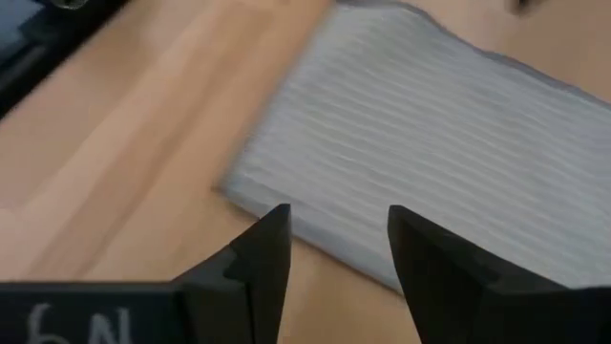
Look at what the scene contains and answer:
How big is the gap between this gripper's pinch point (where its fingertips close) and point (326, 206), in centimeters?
5.7

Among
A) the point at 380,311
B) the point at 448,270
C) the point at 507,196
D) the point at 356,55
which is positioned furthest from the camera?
the point at 356,55

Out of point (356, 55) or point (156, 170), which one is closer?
point (156, 170)

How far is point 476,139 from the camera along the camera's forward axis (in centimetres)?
19.2

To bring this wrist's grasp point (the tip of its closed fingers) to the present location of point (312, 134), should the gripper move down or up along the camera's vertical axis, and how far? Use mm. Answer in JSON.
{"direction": "up", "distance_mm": 41}

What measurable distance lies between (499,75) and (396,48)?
0.247ft

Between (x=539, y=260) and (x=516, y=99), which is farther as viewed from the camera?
(x=516, y=99)

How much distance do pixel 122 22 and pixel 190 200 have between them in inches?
5.46

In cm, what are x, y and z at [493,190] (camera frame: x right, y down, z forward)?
(11.0, 1.0, 17.9)

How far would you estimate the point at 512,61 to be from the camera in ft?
0.725

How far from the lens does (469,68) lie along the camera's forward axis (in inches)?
8.50

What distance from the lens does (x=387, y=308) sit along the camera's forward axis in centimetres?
14.8

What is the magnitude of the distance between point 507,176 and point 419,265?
0.138 m

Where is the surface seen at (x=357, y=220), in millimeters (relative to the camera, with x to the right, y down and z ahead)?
(28, 25, 165)

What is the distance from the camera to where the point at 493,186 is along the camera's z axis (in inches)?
7.07

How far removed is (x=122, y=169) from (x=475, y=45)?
25.0 cm

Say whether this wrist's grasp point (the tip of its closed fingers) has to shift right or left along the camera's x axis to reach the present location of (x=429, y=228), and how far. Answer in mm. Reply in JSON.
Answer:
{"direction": "right", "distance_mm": 24}

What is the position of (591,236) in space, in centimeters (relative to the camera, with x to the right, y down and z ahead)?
(16.2, 3.6, 17.3)

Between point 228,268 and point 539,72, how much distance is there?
10.19 inches

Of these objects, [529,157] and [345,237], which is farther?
[529,157]

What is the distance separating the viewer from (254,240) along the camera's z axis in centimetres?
7.7

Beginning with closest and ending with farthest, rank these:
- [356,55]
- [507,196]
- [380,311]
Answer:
[380,311]
[507,196]
[356,55]

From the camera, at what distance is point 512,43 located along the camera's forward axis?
0.755ft

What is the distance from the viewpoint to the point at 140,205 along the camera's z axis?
6.15 inches

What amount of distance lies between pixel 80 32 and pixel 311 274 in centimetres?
20.2

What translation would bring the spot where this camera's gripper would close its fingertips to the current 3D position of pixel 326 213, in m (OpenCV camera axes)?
(0.001, 0.003, 0.055)

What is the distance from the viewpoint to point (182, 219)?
0.511 feet
